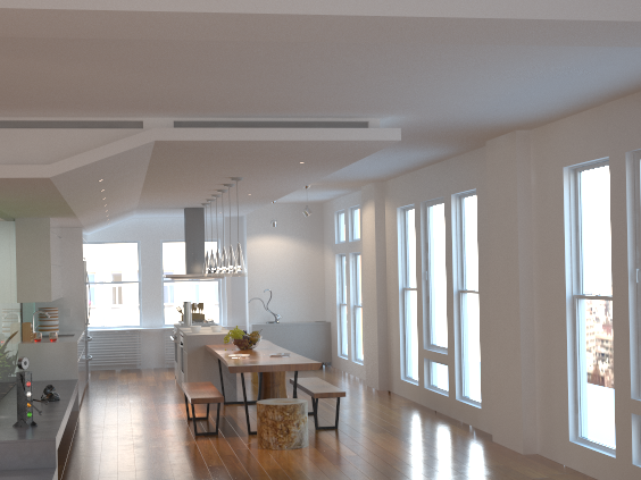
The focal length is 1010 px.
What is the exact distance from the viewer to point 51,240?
11839 millimetres

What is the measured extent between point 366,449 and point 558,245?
2437 millimetres

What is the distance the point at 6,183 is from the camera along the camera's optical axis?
731cm

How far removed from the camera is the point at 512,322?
8600 mm

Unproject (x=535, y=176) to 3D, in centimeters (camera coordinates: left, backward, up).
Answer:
(-177, -839, 52)

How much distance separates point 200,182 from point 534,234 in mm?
3689

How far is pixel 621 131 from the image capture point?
22.9ft

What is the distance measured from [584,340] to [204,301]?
33.6ft

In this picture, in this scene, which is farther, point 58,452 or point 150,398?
point 150,398

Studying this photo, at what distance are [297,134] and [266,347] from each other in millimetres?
4648

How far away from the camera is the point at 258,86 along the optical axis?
618cm

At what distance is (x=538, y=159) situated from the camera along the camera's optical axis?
27.4 ft

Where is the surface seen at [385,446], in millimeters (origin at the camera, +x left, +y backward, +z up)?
(-579, -8896, -1834)

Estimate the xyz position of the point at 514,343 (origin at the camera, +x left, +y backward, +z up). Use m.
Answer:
(-1.64, -8.55, -0.88)

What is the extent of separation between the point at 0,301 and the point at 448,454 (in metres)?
4.72

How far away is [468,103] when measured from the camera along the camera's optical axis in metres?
7.04

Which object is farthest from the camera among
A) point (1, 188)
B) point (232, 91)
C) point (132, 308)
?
point (132, 308)

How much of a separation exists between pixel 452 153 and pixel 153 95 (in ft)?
14.4

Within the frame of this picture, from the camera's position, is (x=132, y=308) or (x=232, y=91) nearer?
(x=232, y=91)

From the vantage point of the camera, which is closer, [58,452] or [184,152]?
[184,152]

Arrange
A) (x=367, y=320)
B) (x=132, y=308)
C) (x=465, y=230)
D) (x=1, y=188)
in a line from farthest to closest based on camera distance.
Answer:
1. (x=132, y=308)
2. (x=367, y=320)
3. (x=465, y=230)
4. (x=1, y=188)

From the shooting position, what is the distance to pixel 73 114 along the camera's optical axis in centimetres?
700

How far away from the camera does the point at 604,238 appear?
749 centimetres
